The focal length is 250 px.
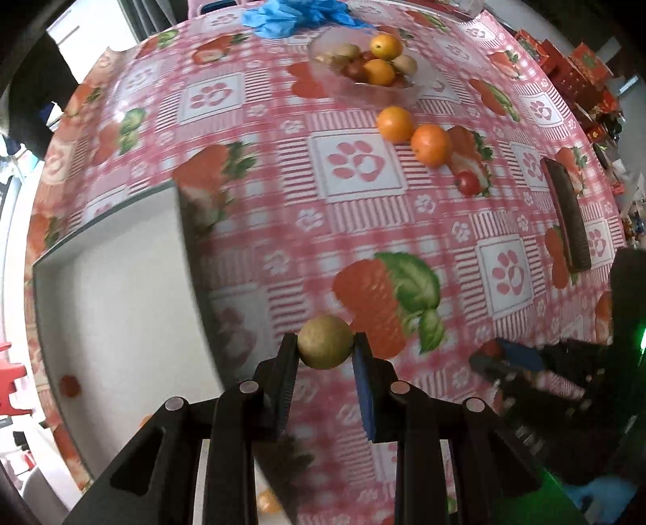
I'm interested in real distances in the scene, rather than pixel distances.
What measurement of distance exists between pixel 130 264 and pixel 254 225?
120mm

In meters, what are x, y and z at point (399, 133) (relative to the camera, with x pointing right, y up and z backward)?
(0.064, 0.123, -0.184)

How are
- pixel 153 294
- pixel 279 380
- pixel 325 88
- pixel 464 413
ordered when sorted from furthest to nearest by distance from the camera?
pixel 325 88
pixel 153 294
pixel 279 380
pixel 464 413

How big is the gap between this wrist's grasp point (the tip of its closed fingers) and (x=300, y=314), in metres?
0.052

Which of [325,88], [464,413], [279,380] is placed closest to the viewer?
[464,413]

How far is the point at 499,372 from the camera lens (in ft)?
0.371

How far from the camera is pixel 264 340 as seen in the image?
0.174m

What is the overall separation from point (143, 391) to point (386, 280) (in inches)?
8.95

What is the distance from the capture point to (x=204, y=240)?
180 millimetres

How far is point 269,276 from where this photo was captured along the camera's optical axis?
0.594 feet

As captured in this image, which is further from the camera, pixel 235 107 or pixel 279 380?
pixel 235 107

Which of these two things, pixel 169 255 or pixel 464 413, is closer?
pixel 464 413

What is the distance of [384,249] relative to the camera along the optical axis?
191 mm

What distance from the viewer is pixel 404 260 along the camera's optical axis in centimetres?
19.1

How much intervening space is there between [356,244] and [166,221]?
16.0 cm

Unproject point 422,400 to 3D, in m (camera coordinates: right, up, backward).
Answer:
(0.032, -0.041, -0.071)

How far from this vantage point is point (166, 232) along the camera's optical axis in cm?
17.6

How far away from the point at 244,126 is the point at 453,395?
0.310 m

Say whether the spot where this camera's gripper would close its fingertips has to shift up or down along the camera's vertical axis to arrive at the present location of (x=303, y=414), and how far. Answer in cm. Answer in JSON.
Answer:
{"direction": "down", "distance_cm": 7.1}

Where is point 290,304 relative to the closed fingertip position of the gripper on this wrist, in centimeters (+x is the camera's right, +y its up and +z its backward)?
(-2.6, 1.4, -4.9)

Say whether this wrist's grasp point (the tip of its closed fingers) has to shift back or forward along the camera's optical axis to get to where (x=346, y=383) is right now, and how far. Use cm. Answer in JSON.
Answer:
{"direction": "forward", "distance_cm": 4.4}

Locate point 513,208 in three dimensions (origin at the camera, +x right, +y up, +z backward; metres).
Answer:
(0.207, 0.075, -0.211)

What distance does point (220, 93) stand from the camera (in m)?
0.202

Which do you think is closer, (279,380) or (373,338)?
(279,380)

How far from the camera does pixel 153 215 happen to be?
0.575 ft

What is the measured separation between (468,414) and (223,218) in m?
0.198

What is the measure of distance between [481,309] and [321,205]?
0.549 feet
